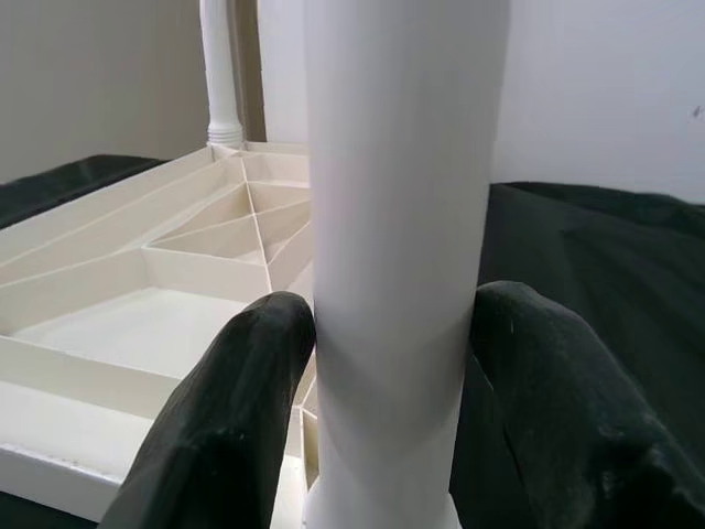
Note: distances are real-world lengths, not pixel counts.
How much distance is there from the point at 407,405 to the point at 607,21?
505 mm

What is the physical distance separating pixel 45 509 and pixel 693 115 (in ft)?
1.953

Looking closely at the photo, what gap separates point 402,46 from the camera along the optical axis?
0.217ft

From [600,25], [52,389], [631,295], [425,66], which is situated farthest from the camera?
[600,25]

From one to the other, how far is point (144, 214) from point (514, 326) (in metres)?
0.387

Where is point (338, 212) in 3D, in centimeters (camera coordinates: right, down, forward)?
(-0.2, -0.8, 8.0)

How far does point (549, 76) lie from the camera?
472 mm

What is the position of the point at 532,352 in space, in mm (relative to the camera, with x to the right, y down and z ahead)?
(28, 15, 70)

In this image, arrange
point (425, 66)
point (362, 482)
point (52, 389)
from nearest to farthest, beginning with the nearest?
point (425, 66) < point (362, 482) < point (52, 389)

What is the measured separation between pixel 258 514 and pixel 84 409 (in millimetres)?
185

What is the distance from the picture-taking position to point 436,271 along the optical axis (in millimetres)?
81

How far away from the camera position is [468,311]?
0.293 ft

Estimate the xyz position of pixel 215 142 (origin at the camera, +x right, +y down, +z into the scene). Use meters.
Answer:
(-0.175, -0.147, 0.572)

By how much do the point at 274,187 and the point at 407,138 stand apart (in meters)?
0.407

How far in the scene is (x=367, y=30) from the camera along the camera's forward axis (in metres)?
0.067

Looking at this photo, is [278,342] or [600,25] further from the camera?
[600,25]

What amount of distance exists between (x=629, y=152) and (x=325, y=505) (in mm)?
511

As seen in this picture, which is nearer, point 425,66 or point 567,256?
point 425,66

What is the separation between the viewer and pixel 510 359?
76 millimetres

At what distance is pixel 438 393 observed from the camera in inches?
3.59

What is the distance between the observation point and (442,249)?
0.079 metres

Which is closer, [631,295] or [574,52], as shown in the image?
[631,295]

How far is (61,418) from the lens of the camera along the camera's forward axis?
202 mm
